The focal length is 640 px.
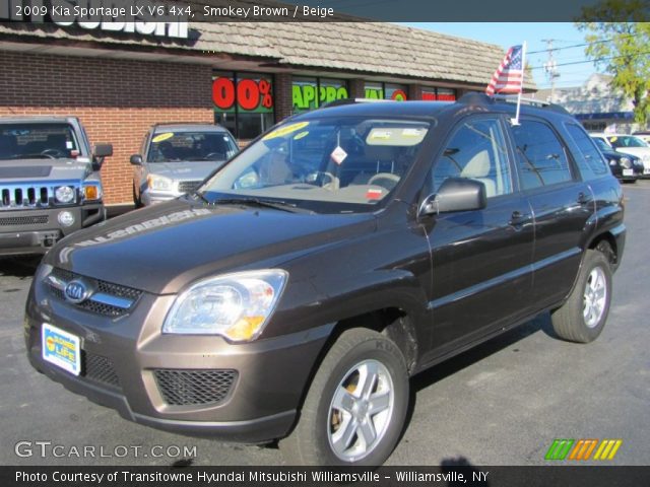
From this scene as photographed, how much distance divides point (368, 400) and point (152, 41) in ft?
38.4

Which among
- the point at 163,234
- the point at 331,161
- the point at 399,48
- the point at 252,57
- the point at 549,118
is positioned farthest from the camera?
the point at 399,48

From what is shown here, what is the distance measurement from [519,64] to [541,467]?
164 inches

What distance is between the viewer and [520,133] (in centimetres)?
452

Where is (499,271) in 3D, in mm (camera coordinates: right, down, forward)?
(1086, 174, 3996)

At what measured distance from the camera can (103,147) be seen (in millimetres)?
8148

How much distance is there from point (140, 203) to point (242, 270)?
836cm

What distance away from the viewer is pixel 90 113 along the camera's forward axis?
44.5 feet

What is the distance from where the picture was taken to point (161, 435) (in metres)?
3.61

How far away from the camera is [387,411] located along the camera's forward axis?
10.8 ft

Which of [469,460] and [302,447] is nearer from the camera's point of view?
[302,447]

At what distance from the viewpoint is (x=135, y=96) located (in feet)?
46.5

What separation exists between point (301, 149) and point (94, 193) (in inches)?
161

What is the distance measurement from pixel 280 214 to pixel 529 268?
72.7 inches

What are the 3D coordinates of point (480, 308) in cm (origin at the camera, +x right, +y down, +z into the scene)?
(94, 39, 386)

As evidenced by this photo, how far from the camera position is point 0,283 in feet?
23.9

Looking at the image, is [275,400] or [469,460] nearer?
[275,400]

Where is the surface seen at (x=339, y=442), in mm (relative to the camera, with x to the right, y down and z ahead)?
(70, 948, 3043)

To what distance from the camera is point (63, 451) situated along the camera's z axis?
3.42 metres

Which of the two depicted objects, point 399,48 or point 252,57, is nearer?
point 252,57

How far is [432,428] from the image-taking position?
147 inches

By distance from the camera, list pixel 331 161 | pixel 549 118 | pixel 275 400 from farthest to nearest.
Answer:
pixel 549 118 > pixel 331 161 > pixel 275 400

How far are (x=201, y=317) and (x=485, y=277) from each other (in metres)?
1.91
